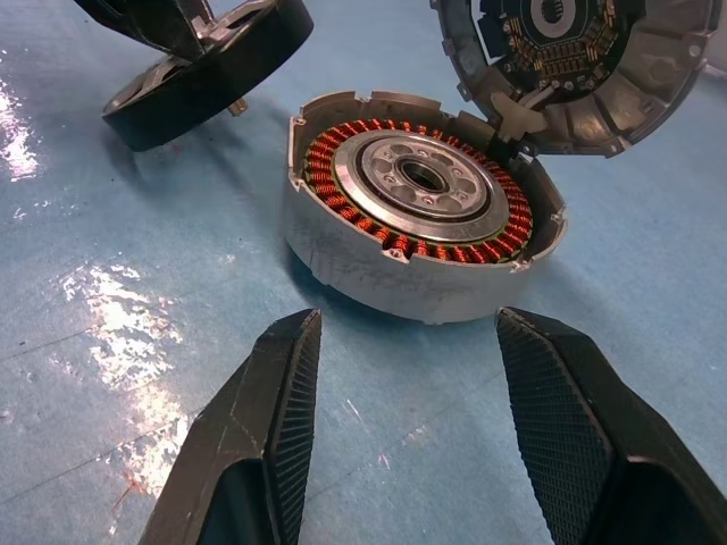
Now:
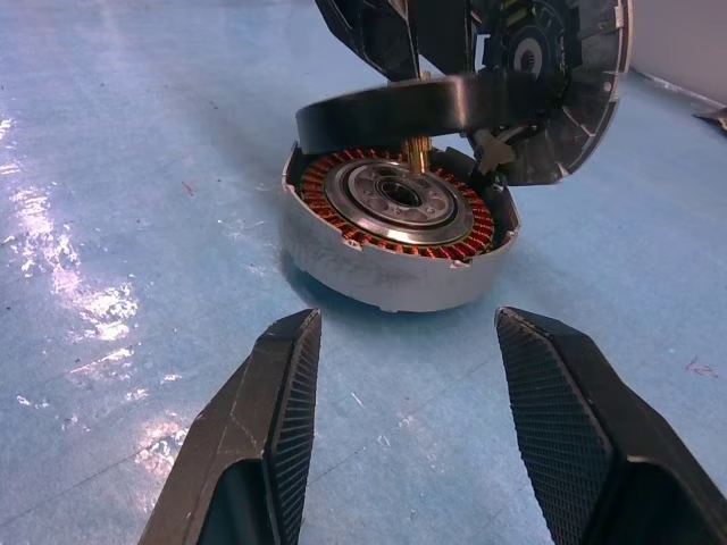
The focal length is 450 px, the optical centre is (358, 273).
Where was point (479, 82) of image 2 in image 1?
moved
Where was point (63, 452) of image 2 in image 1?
out of view
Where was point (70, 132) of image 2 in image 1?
[43, 71]
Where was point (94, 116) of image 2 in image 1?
[73, 56]
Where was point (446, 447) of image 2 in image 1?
[455, 473]
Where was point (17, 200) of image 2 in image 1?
out of view
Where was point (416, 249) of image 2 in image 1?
moved
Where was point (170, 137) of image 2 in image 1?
hidden
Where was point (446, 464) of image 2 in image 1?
[455, 494]
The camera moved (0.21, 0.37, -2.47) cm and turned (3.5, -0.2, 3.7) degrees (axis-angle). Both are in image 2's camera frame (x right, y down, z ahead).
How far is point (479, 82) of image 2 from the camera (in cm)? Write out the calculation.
Same point in image 1: it moved, so can't triangulate
Depth by eye: about 12.4 cm
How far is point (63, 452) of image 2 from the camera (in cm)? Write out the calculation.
Same point in image 1: out of view, so can't triangulate
Depth by eye: about 11.9 cm
